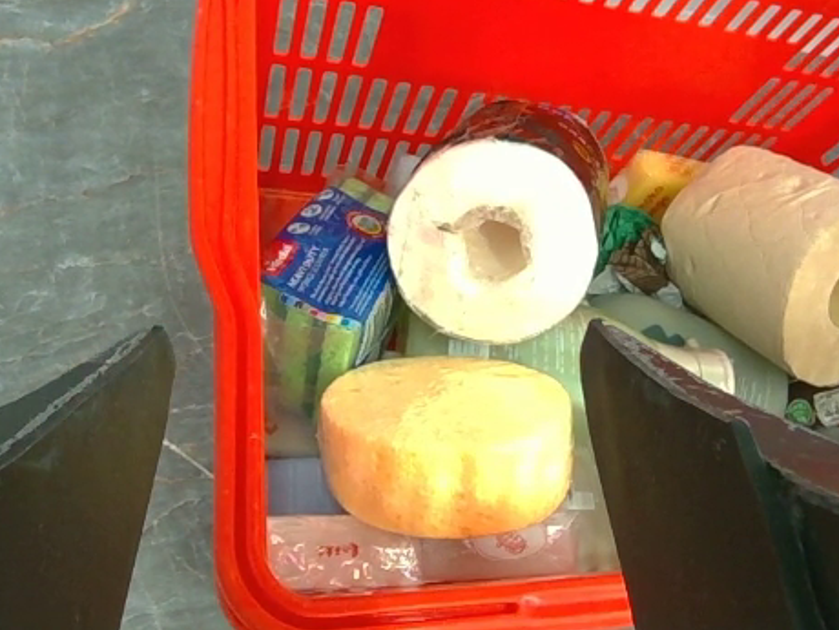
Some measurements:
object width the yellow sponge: 10.3cm
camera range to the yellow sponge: 29.7cm
